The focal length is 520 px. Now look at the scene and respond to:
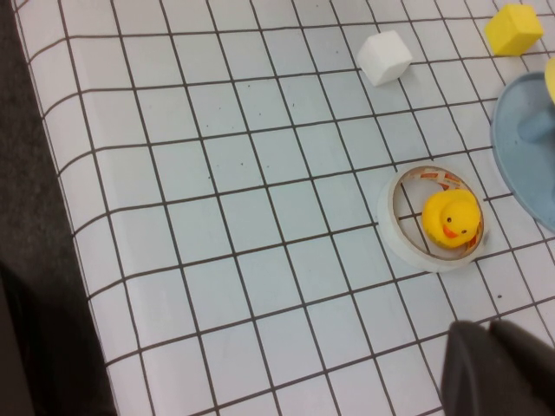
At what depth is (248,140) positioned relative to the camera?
14.48 inches

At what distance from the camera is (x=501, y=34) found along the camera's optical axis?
1.541 ft

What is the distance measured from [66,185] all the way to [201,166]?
8.5 cm

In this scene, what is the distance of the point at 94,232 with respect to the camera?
32.0 cm

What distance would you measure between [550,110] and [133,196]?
0.333 m

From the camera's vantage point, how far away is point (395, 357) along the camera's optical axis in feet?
1.122

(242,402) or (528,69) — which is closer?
(242,402)

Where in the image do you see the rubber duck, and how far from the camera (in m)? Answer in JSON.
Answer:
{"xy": [451, 217], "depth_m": 0.381}

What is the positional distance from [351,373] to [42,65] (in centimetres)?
29.1

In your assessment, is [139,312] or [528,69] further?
[528,69]

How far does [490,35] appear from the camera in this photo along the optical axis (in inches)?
18.87

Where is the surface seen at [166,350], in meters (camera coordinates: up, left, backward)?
(-0.080, 0.061, -0.306)

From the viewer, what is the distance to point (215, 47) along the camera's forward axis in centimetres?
38.8

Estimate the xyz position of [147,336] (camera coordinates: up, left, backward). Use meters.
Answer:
(-0.071, 0.071, -0.305)

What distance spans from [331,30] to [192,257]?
22.4cm

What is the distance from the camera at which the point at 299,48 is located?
1.343 ft

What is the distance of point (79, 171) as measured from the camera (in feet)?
1.083
